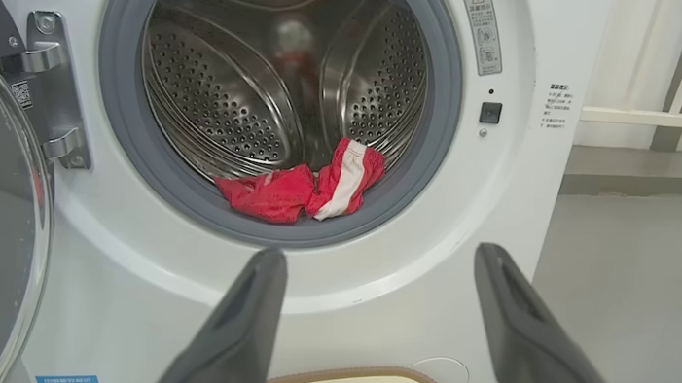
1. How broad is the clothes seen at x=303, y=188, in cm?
5.6 cm
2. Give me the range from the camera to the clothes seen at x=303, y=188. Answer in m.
0.546 m
